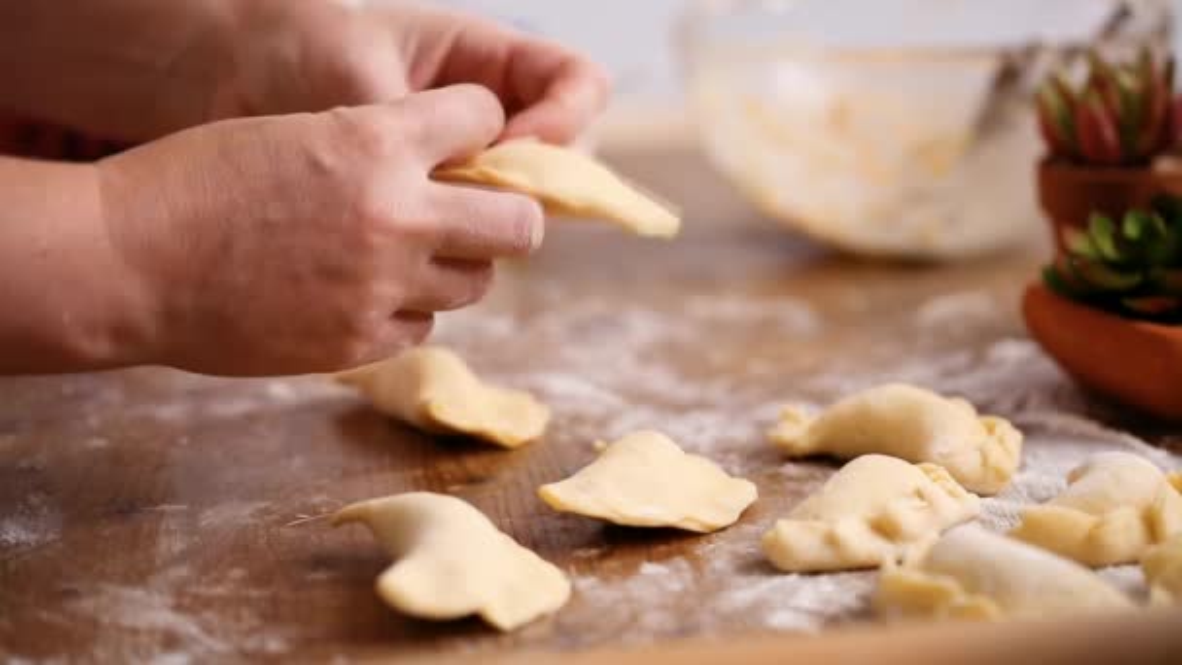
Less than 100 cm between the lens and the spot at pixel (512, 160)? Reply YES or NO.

YES.

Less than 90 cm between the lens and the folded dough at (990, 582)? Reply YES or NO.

YES.

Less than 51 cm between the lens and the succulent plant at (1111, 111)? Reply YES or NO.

NO.

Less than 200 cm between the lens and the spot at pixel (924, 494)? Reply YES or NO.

YES.

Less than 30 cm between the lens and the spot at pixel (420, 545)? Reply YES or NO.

NO.

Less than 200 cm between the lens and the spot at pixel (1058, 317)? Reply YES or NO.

YES.

